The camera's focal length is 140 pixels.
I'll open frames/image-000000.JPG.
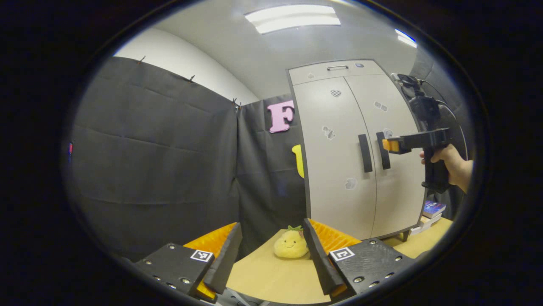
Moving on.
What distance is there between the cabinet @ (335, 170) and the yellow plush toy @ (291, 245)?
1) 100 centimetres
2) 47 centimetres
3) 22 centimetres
2)
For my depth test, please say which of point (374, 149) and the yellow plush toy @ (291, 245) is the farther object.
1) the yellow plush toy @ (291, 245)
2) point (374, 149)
1)
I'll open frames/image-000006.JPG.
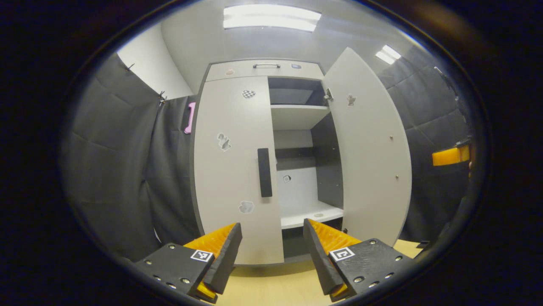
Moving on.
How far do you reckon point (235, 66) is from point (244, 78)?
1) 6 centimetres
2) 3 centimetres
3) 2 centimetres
1)
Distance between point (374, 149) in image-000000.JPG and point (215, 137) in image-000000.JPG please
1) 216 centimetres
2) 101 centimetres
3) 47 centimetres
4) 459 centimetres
2)
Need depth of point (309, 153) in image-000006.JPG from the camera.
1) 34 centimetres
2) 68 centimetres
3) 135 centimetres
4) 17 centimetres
1)
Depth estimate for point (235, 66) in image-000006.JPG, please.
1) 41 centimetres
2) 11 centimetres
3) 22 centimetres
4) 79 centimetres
3)
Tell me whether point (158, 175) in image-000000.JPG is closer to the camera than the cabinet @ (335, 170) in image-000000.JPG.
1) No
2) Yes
1)
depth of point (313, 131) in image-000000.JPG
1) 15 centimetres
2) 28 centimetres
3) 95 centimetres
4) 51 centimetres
4)
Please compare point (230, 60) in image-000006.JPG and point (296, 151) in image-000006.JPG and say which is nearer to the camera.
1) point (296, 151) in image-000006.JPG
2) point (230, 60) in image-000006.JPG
2)
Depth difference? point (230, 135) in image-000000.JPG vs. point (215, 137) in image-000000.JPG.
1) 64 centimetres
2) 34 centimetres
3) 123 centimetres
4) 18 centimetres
4)
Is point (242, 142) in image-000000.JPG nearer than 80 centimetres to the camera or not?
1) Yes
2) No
2)
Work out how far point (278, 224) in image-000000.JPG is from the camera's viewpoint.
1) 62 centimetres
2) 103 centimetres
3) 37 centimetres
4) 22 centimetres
2)
